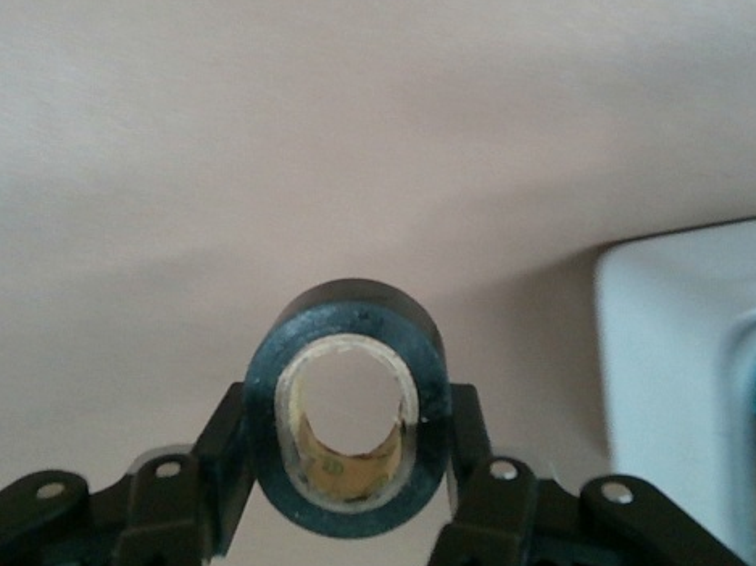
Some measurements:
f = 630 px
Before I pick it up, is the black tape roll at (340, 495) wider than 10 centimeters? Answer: no
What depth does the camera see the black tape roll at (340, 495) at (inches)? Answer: It's about 6 inches away.
